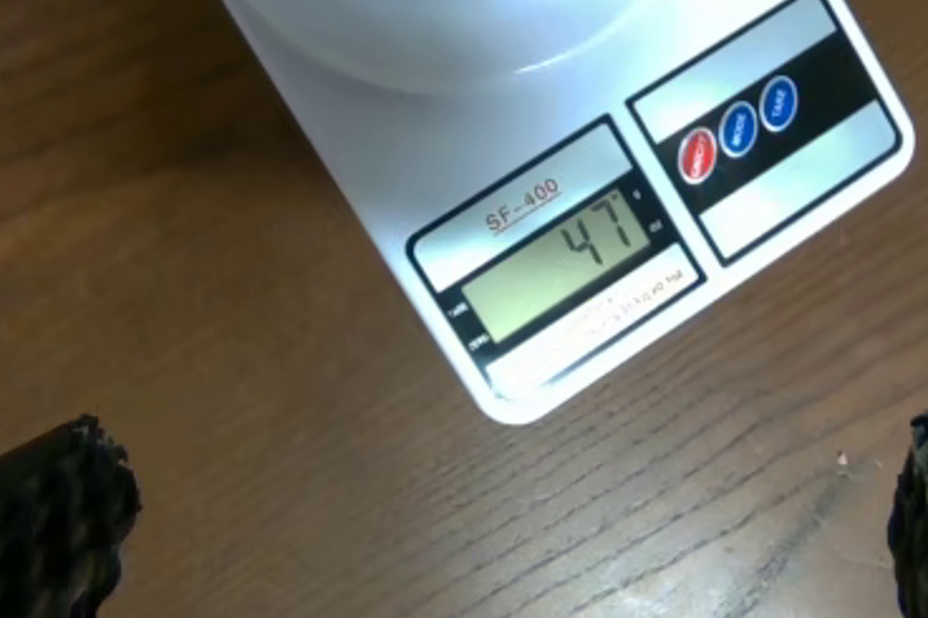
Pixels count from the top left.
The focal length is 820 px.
1. Can you estimate how wide the display at column 598, row 238 actually is?
1.8 centimetres
2. How long is the display at column 598, row 238 physically?
5.1 centimetres
3. Depth to the display at column 598, row 238, please.
22.8 centimetres
